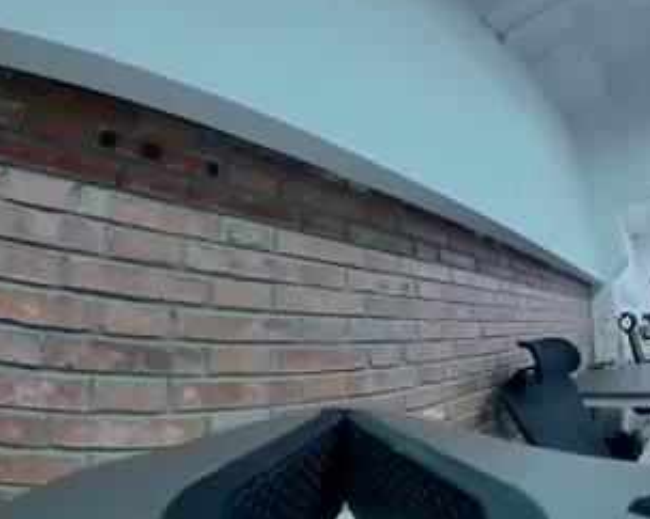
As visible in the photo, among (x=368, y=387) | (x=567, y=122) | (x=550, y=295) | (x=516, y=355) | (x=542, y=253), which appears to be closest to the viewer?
(x=368, y=387)

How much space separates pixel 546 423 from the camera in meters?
0.886

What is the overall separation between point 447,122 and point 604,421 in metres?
2.862

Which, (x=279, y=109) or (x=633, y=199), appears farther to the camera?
(x=633, y=199)

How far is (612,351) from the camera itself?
6.648 ft

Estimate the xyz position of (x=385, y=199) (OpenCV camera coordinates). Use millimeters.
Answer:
(170, -169, 882)

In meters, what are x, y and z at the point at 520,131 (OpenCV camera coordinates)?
(1.004, -0.666, 1.421)

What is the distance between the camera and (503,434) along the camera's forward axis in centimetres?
105.4

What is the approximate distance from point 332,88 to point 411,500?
71.7cm

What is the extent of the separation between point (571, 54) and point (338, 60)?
8.845 feet

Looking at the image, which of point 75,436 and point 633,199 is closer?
point 75,436

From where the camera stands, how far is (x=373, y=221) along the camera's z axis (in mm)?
834

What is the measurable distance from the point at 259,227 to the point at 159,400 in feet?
1.191

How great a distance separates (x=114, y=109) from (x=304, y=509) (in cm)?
65.9

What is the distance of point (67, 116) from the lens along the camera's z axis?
17.80 inches

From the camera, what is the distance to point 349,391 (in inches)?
27.22

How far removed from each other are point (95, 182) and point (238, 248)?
277 mm

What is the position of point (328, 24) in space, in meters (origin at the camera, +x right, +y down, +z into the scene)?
(-0.001, -0.574, 0.680)

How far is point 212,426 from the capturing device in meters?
0.514

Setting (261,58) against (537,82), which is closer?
(261,58)

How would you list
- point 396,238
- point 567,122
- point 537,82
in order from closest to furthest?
point 396,238 → point 537,82 → point 567,122

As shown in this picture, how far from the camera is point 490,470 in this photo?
2.58 inches

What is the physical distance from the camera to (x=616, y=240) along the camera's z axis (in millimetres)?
2211
